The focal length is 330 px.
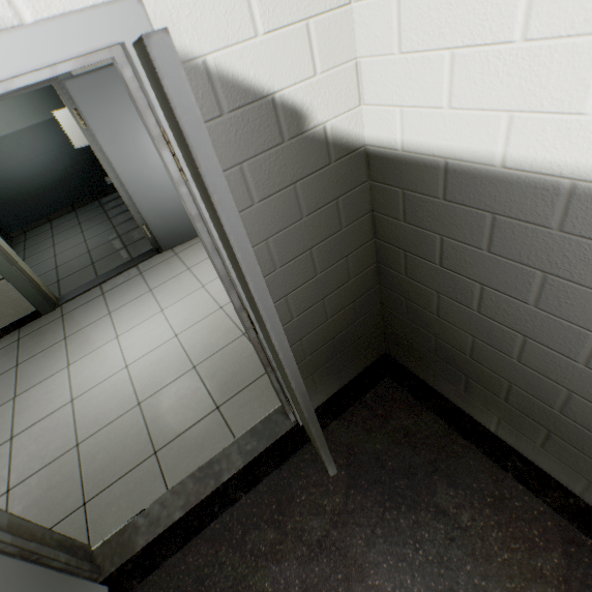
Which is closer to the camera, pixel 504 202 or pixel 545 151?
pixel 545 151

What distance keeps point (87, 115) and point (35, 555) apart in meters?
3.65

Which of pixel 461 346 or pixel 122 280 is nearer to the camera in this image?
pixel 461 346

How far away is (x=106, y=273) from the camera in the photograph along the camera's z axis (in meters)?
4.34

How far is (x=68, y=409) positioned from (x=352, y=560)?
249 centimetres

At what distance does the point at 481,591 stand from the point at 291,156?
6.57ft

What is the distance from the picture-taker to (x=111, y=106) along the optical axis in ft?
10.9

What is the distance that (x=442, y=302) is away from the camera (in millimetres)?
1661

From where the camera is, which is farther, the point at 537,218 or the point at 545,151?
the point at 537,218

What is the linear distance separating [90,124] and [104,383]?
263 cm

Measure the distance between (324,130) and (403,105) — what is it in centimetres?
30

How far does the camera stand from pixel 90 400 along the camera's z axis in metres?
2.79

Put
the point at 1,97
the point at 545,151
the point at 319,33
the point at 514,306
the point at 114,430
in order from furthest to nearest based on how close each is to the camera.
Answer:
1. the point at 1,97
2. the point at 114,430
3. the point at 514,306
4. the point at 319,33
5. the point at 545,151

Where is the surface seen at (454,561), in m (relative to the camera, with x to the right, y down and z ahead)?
(0.72, 1.21, 1.56)

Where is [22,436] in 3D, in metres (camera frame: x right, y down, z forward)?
(-2.24, 1.14, 2.67)

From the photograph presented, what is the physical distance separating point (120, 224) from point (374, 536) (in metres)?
5.74

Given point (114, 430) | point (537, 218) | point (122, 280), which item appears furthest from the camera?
point (122, 280)

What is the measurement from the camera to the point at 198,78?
3.28 feet

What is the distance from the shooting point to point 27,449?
2.56 m

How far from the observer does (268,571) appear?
1.68 meters

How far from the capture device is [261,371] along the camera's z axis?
260 centimetres

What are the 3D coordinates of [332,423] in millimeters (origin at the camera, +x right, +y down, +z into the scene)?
(234, 822, 2161)

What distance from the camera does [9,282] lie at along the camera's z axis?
3613 mm
